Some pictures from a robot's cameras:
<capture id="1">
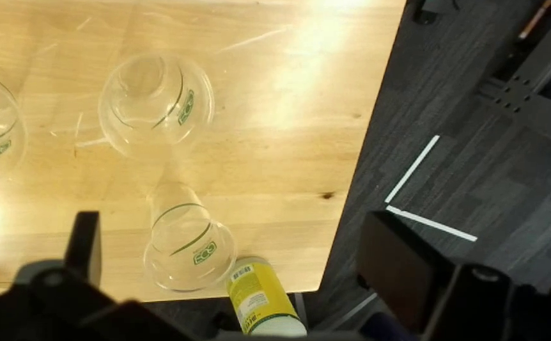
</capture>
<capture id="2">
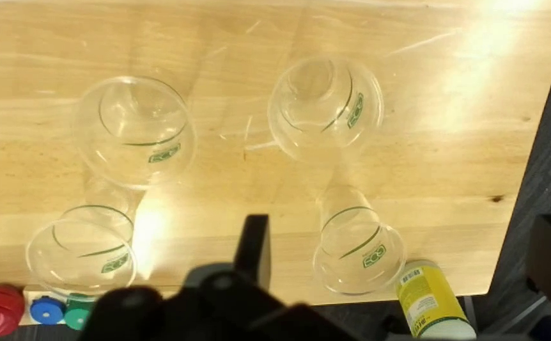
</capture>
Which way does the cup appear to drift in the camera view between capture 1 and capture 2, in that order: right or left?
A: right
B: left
A
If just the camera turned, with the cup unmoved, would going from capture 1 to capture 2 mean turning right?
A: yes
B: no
B
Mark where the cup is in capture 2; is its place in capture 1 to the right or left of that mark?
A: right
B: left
B
